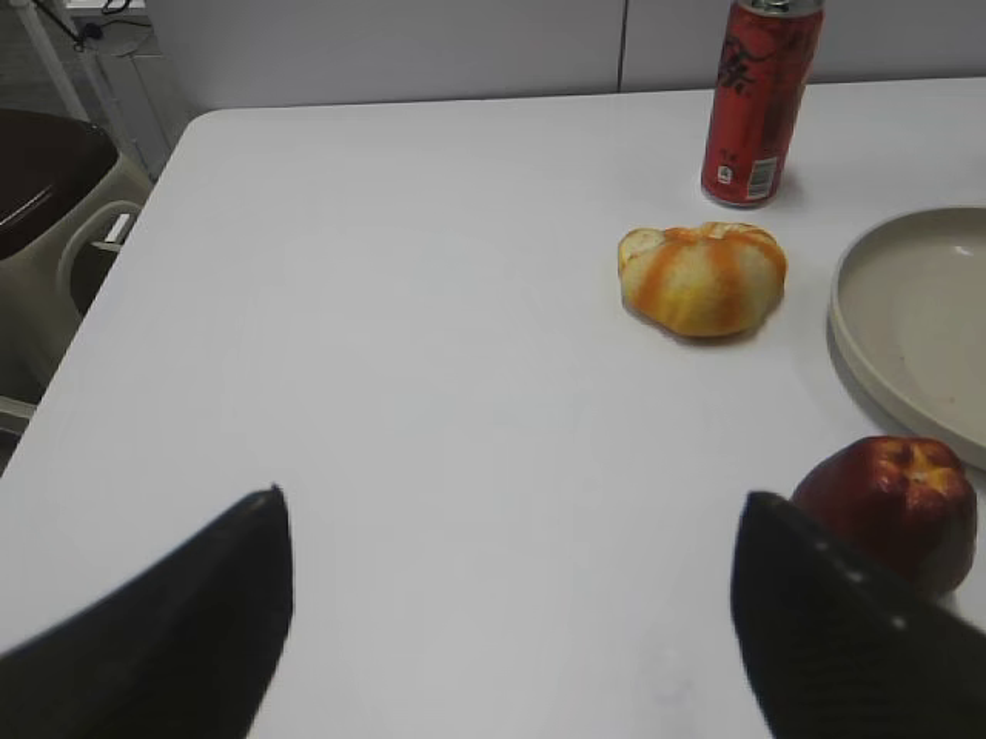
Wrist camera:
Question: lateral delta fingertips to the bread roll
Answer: 4.7 inches right

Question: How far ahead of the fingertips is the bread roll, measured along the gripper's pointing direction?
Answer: 13.1 inches

